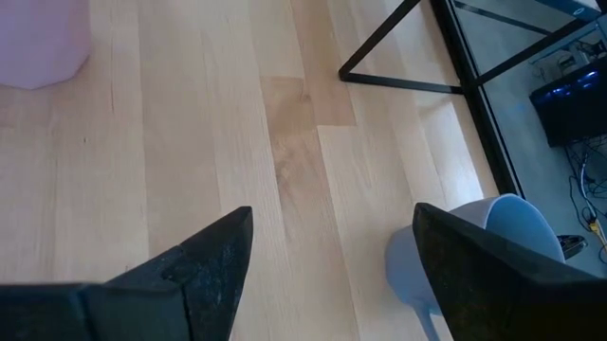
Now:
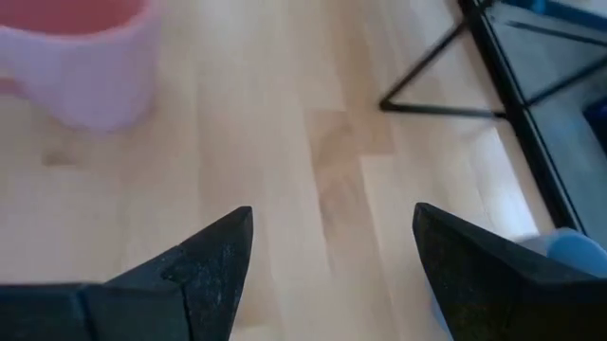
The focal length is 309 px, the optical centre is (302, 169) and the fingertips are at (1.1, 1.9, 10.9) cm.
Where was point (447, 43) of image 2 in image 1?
[408, 11]
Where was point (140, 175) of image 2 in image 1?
[76, 138]
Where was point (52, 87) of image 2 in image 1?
out of view
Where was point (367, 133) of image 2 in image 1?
[326, 102]
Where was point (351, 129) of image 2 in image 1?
[309, 97]
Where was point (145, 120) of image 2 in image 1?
[79, 78]
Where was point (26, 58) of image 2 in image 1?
out of view
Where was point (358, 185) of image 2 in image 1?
[315, 154]
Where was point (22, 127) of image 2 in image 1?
out of view
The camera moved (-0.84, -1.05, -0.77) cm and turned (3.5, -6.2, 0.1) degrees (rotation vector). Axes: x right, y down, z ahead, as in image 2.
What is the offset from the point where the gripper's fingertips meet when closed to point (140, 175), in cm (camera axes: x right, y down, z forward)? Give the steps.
Same point in image 1: (76, 138)
Lens distortion: small, but the parallax is too slight for a reliable depth
Estimated depth: about 21.2 cm
Right of the camera = (x - centre x) * depth / focal length = (140 - 302) * 21.2 / 309 = -11.1 cm
Down from the camera = (y - centre y) * depth / focal length = (175 - 169) * 21.2 / 309 = 0.4 cm
Offset = (right, down, depth) - fingertips = (-11.1, 0.4, 21.2) - (1.1, 1.9, 10.9) = (-12.2, -1.5, 10.3) cm
Between the fingers? no
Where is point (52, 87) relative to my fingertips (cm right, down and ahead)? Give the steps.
Same point in image 1: out of view, so can't triangulate
Estimated depth: about 16.3 cm
Right of the camera: about -13.4 cm
Down from the camera: about -4.4 cm
Offset = (right, down, depth) - fingertips = (-13.4, -4.4, 16.3) - (1.1, 1.9, 10.9) = (-14.5, -6.3, 5.4) cm
Between the fingers? no
